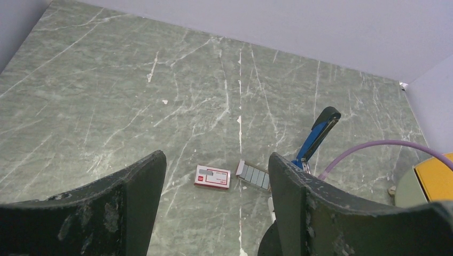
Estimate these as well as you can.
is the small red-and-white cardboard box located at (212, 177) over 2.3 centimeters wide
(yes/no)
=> yes
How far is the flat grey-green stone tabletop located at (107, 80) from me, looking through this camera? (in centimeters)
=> approx. 51.6 centimeters
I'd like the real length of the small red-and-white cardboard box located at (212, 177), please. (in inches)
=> approx. 2.7 inches
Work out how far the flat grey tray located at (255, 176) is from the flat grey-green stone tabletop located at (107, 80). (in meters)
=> approx. 0.391 meters
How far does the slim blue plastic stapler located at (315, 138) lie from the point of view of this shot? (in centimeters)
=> approx. 46.7 centimeters
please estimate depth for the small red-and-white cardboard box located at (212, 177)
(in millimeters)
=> approx. 455 millimeters
